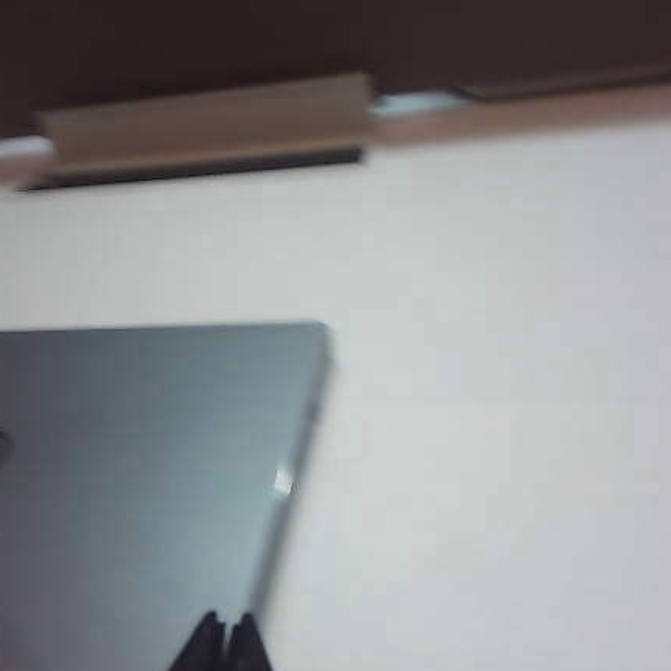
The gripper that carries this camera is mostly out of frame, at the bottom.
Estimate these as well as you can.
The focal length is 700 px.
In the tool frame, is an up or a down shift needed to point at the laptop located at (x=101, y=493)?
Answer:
down
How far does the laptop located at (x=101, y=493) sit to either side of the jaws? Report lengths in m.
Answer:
left: 0.078
